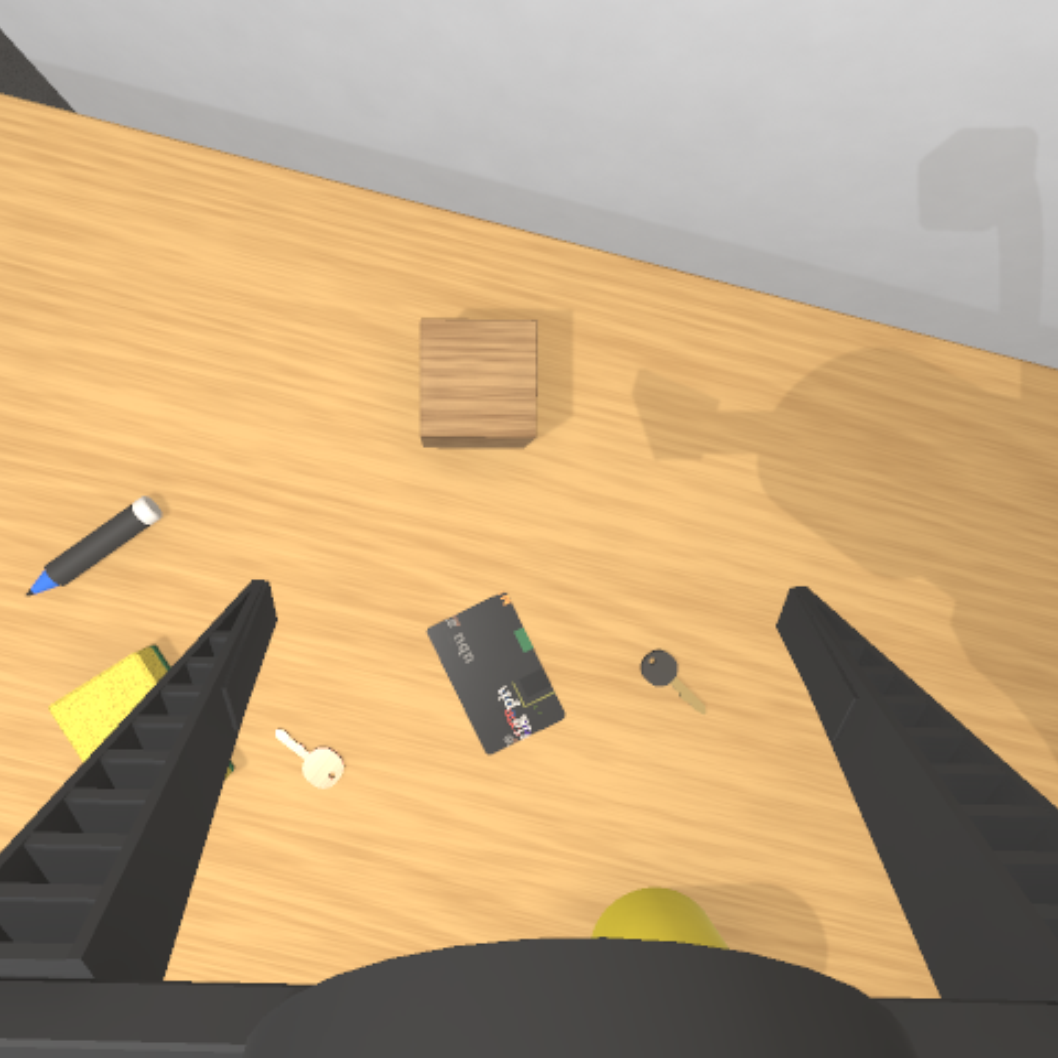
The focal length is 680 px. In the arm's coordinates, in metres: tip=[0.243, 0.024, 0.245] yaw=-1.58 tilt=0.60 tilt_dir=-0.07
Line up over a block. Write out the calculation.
Block: pixel (479, 382)
Spot straight below the gripper: (469, 543)
Gap right in the image ~ 0.001 m
Gap up in the image ~ 0.085 m
Image right, in the arm's axes = (cos(yaw), sin(yaw)) = (cos(-1.58), sin(-1.58)) = (-0.009, -1.000)
Image up, in the arm's axes = (-sin(yaw), cos(yaw)) = (1.000, -0.009)
Move = gap right * image right + gap up * image up = 0.001 * (-0.009, -1.000) + 0.085 * (1.000, -0.009) = (0.085, -0.002) m
Target = tip + move = (0.243, 0.024) + (0.085, -0.002) = (0.328, 0.022) m
Distance to move = sqrt(0.085**2 + (-0.002)**2) = 0.085 m
Already lined up (within 0.02 m)? 0.085 >= 0.02, so no
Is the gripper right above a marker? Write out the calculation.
Marker: pixel (98, 545)
Spot straight below the gripper: (469, 543)
Gap right in the image ~ -0.213 m
Gap up in the image ~ -0.003 m
Image right, in the arm's axes = (cos(yaw), sin(yaw)) = (cos(-1.58), sin(-1.58)) = (-0.009, -1.000)
Image up, in the arm's axes = (-sin(yaw), cos(yaw)) = (1.000, -0.009)
Move = gap right * image right + gap up * image up = -0.213 * (-0.009, -1.000) + (-0.003) * (1.000, -0.009) = (-0.001, 0.213) m
Target = tip + move = (0.243, 0.024) + (-0.001, 0.213) = (0.242, 0.237) m
Distance to move = sqrt((-0.001)**2 + 0.213**2) = 0.213 m
Lined up (within 0.02 m)? 0.213 >= 0.02, so no
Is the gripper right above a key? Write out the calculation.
Key: pixel (666, 675)
Spot straight below the gripper: (469, 543)
Gap right in the image ~ 0.120 m
Gap up in the image ~ -0.078 m
Image right, in the arm's axes = (cos(yaw), sin(yaw)) = (cos(-1.58), sin(-1.58)) = (-0.009, -1.000)
Image up, in the arm's axes = (-sin(yaw), cos(yaw)) = (1.000, -0.009)
Move = gap right * image right + gap up * image up = 0.120 * (-0.009, -1.000) + (-0.078) * (1.000, -0.009) = (-0.079, -0.119) m
Target = tip + move = (0.243, 0.024) + (-0.079, -0.119) = (0.164, -0.095) m
Distance to move = sqrt((-0.079)**2 + (-0.119)**2) = 0.143 m
Lined up (within 0.02 m)? 0.143 >= 0.02, so no
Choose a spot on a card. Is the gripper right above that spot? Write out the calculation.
Card: pixel (497, 673)
Spot straight below the gripper: (469, 543)
Gap right in the image ~ 0.017 m
Gap up in the image ~ -0.078 m
Image right, in the arm's axes = (cos(yaw), sin(yaw)) = (cos(-1.58), sin(-1.58)) = (-0.009, -1.000)
Image up, in the arm's axes = (-sin(yaw), cos(yaw)) = (1.000, -0.009)
Move = gap right * image right + gap up * image up = 0.017 * (-0.009, -1.000) + (-0.078) * (1.000, -0.009) = (-0.078, -0.016) m
Target = tip + move = (0.243, 0.024) + (-0.078, -0.016) = (0.165, 0.008) m
Distance to move = sqrt((-0.078)**2 + (-0.016)**2) = 0.080 m
Lined up (within 0.02 m)? 0.080 >= 0.02, so no
